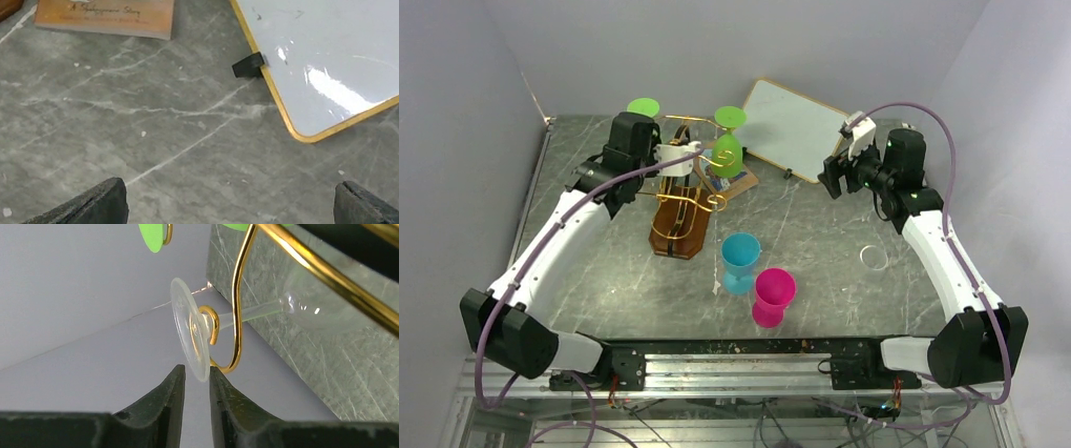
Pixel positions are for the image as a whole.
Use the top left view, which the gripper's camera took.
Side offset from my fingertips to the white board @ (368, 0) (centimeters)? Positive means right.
10.8
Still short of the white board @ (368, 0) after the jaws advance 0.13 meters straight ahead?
yes
